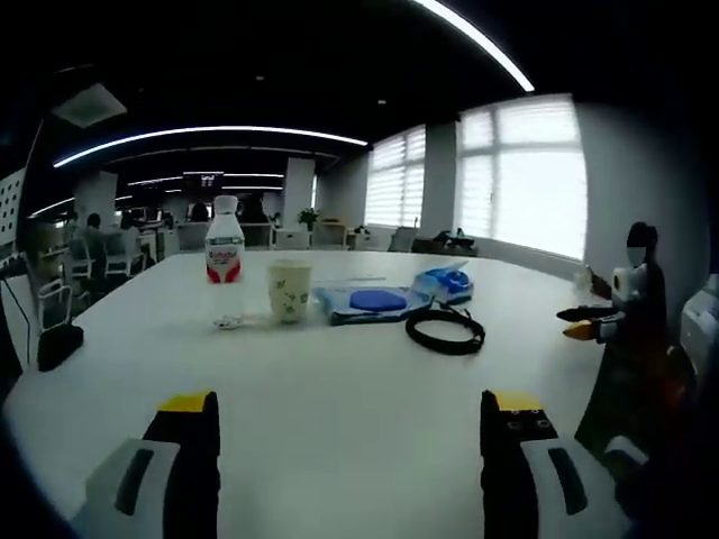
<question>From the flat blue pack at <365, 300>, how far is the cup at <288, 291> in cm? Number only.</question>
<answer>16.0</answer>
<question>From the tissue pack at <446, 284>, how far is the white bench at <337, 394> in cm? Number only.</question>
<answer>36.8</answer>
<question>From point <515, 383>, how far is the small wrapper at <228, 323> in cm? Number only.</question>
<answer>40.0</answer>
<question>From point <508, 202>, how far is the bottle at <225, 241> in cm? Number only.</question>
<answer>262.1</answer>
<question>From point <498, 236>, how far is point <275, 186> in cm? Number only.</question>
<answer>540.4</answer>
